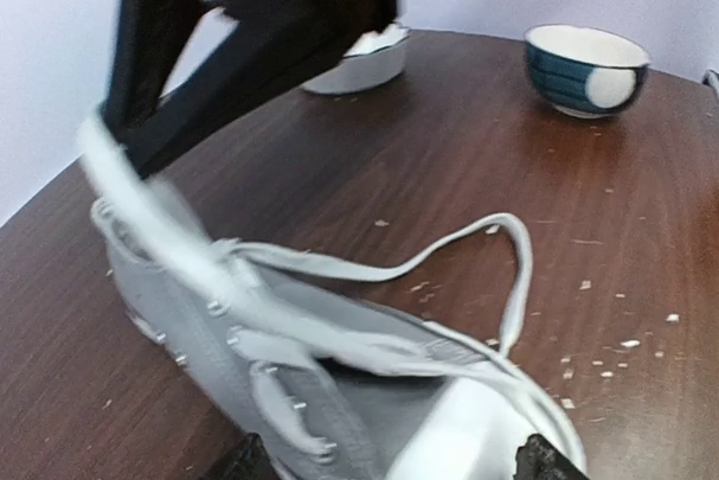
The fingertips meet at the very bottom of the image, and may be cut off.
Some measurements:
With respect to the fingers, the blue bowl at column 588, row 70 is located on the right.
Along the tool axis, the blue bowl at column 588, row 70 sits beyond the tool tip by 22.7 cm.
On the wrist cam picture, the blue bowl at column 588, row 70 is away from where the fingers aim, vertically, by 10.6 cm up.
